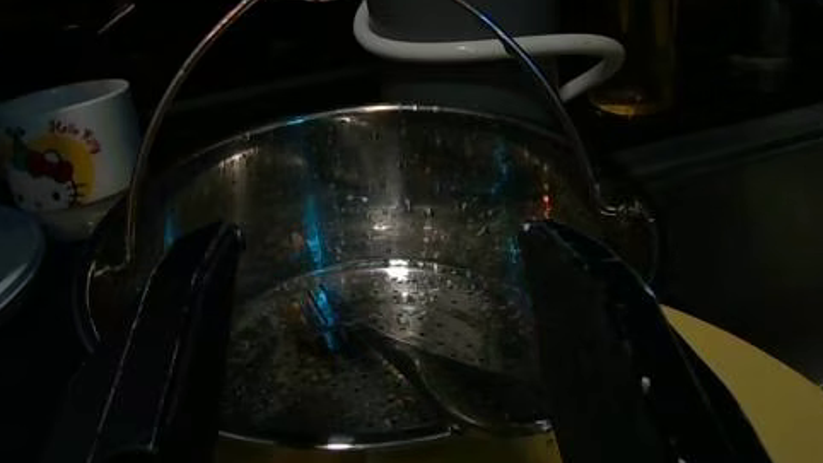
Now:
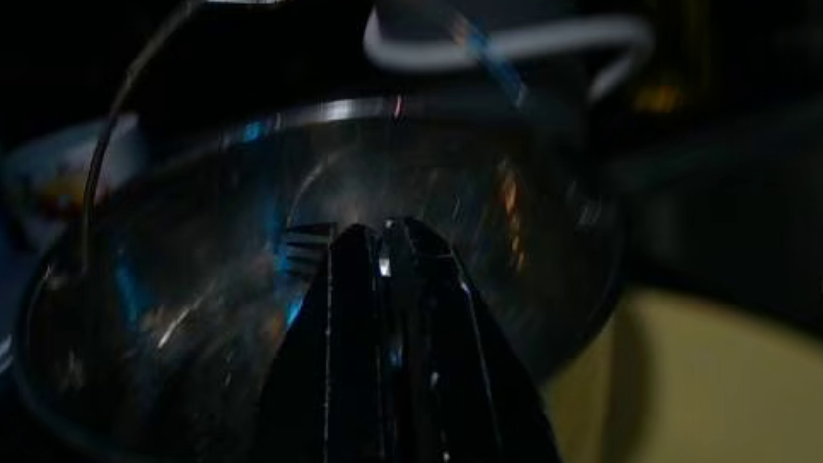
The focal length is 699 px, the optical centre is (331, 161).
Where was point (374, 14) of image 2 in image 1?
[364, 4]
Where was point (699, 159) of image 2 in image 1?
[654, 167]
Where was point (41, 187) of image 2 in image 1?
[31, 142]
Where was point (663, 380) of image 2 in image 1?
hidden
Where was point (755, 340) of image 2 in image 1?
[699, 329]
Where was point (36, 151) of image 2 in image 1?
[27, 106]
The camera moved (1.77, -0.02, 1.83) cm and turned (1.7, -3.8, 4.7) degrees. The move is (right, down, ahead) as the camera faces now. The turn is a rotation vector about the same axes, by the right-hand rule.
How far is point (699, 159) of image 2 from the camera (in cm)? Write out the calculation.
Same point in image 1: (654, 167)
Lens distortion: small
Without the rotation = (654, 167) rotated by (-1.7, 3.8, -4.7) degrees = (712, 159)
Parallax in x = 712 - 699 = 13 px
Pixels from centre = 712 - 331 = 381 px
Depth = (focal length * move right - pixels from centre * move ahead) / parallax = (699 * 1.77 - 381 * 1.83) / 13 = (1237.23 - 697.23) / 13 = 540 / 13 = 41.5 cm
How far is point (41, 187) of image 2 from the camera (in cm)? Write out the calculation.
Same point in image 1: (31, 142)
Lens distortion: small
Without the rotation = (31, 142) rotated by (-1.7, 3.8, -4.7) degrees = (85, 185)
Parallax in x = 85 - 41 = 44 px
Pixels from centre = 85 - 331 = -246 px
Depth = (focal length * move right - pixels from centre * move ahead) / parallax = (699 * 1.77 - (-246) * 1.83) / 44 = (1237.23 - (-450.18)) / 44 = 1687.41 / 44 = 38.4 cm
